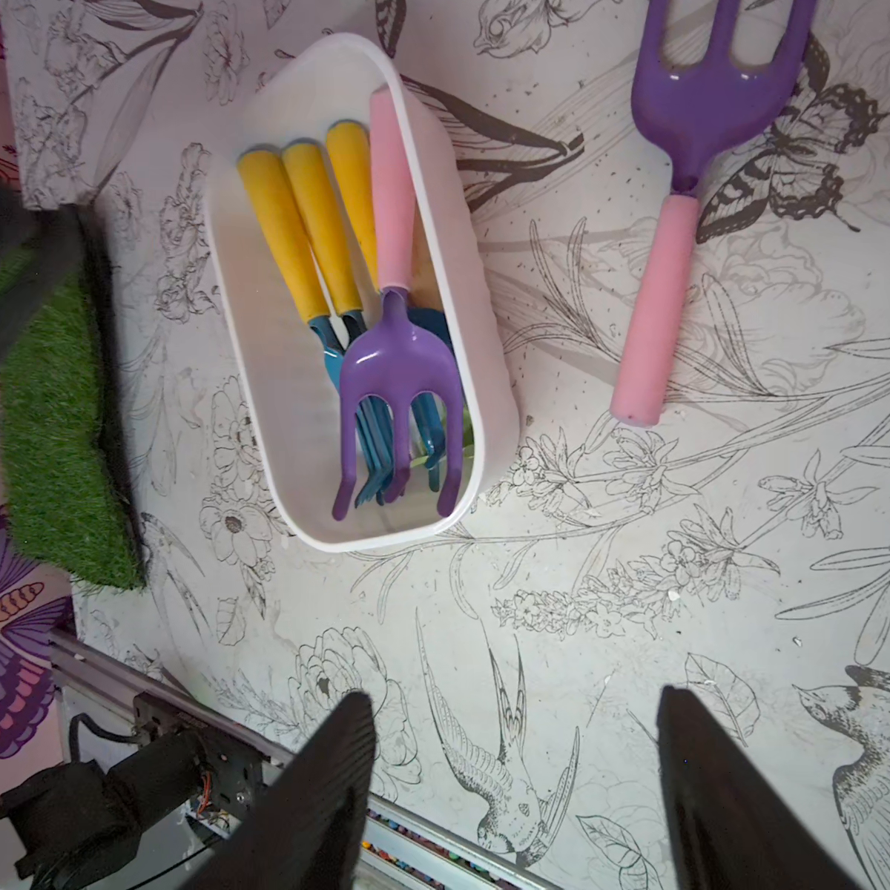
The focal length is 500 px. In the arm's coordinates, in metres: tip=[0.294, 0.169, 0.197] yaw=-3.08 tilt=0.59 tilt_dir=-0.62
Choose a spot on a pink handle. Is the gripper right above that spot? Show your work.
Pink handle: pixel (644, 368)
Spot straight below the gripper: (687, 506)
Offset right in the image ≈ -0.018 m
Offset up in the image ≈ 0.066 m
Image right, in the arm's axes = (cos(yaw), sin(yaw)) = (cos(-3.08), sin(-3.08)) = (-0.998, -0.062)
Image up, in the arm's axes = (-sin(yaw), cos(yaw)) = (0.062, -0.998)
Move = offset right × image right + offset up × image up = -0.018 × (-0.998, -0.062) + 0.066 × (0.062, -0.998) = (0.022, -0.065) m
New position = tip + move = (0.294, 0.169) + (0.022, -0.065) = (0.316, 0.104) m
Distance to move = √(0.022² + (-0.065)²) = 0.069 m
Lined up (within 0.02 m)? 0.069 ≥ 0.02, so no
